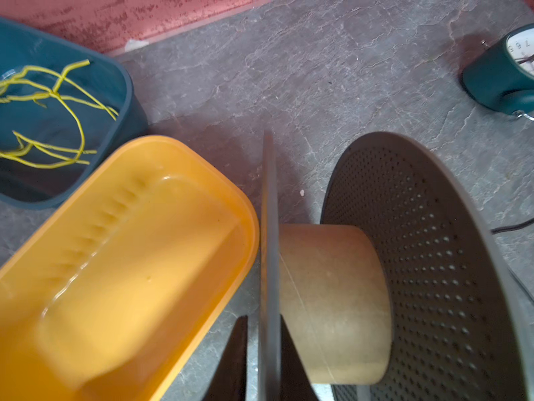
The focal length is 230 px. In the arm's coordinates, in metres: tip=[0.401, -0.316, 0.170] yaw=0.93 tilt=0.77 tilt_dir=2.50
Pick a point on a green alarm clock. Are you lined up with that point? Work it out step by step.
Green alarm clock: at (516, 80)
Spot straight below the gripper: (257, 329)
Error right in the image ≈ 0.302 m
Error up in the image ≈ 0.221 m
Image right, in the arm's axes = (cos(yaw), sin(yaw)) = (cos(0.93), sin(0.93)) = (0.598, 0.802)
Image up, in the arm's axes = (-sin(yaw), cos(yaw)) = (-0.802, 0.598)
Move = error right × image right + error up × image up = 0.302 × (0.598, 0.802) + 0.221 × (-0.802, 0.598) = (0.003, 0.374) m
Goal = tip + move = (0.401, -0.316) + (0.003, 0.374) = (0.404, 0.058) m
Length of the move = √(0.003² + 0.374²) = 0.374 m
Lined up (within 0.02 m)? 0.374 ≥ 0.02, so no
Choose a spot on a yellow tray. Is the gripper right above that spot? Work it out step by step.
Yellow tray: at (91, 318)
Spot straight below the gripper: (257, 329)
Error right in the image ≈ -0.171 m
Error up in the image ≈ -0.019 m, ignoring height (the point only appears above the landing spot because of the viewpoint)
Image right, in the arm's axes = (cos(yaw), sin(yaw)) = (cos(0.93), sin(0.93)) = (0.598, 0.802)
Image up, in the arm's axes = (-sin(yaw), cos(yaw)) = (-0.802, 0.598)
Move = error right × image right + error up × image up = -0.171 × (0.598, 0.802) + (-0.019) × (-0.802, 0.598) = (-0.087, -0.149) m
Goal = tip + move = (0.401, -0.316) + (-0.087, -0.149) = (0.314, -0.465) m
Length of the move = √((-0.087)² + (-0.149)²) = 0.173 m
Lined up (within 0.02 m)? 0.173 ≥ 0.02, so no
